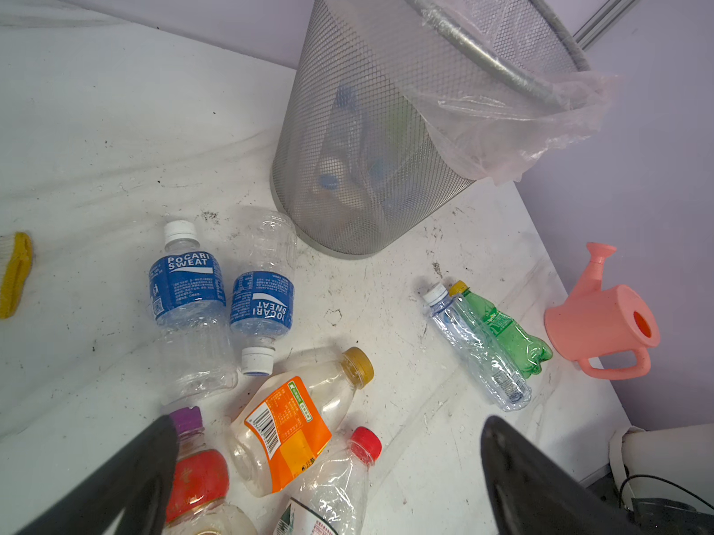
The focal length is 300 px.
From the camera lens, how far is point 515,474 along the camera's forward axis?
0.084 metres

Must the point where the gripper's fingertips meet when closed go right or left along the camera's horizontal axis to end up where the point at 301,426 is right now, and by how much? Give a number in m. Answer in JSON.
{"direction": "left", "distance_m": 0.046}

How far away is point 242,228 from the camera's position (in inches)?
14.64

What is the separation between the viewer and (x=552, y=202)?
2.508ft

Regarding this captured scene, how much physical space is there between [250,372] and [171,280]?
107 mm

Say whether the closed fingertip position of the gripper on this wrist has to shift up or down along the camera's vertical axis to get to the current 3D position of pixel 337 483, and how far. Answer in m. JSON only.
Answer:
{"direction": "down", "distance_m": 0.131}

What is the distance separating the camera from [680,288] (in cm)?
59.3

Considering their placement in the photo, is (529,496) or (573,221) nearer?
(529,496)

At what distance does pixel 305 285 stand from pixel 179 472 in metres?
0.217

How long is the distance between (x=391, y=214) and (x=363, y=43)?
159mm

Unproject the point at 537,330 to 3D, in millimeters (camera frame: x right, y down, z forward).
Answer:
(324, 106, 576)

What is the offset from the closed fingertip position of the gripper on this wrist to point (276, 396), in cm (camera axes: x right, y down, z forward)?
(-7.1, 6.8, 19.7)

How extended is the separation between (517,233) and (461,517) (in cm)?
51.7

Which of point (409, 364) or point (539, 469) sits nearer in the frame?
point (539, 469)

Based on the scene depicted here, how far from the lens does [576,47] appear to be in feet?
1.013

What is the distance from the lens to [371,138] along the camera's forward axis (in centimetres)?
26.1

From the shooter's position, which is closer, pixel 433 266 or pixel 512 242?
pixel 433 266

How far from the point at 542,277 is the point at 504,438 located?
66.4 centimetres

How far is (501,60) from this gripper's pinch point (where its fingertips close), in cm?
21.0

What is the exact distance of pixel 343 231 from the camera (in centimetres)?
37.2

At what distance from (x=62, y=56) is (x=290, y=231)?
13.69 inches

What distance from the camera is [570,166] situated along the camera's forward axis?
731 millimetres

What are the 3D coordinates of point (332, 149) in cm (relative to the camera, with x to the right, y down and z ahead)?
(-2.5, -10.8, 29.0)

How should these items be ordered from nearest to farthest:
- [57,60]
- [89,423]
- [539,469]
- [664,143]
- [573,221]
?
[539,469]
[89,423]
[57,60]
[664,143]
[573,221]

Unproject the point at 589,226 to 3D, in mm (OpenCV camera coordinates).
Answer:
(506, -85, 704)

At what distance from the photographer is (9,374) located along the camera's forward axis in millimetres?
222

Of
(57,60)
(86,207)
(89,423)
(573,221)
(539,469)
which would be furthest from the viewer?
(573,221)
